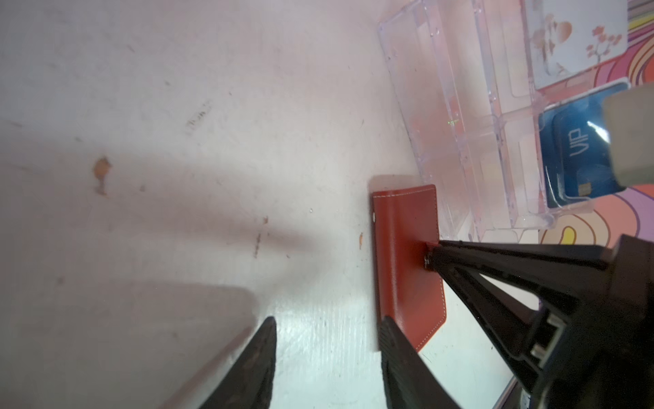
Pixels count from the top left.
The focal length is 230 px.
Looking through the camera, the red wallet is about 0.155 meters away.
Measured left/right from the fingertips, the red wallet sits 0.057 meters right.
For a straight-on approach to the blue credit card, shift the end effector 0.203 meters right and 0.047 meters up.
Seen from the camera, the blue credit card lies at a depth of 0.186 meters.
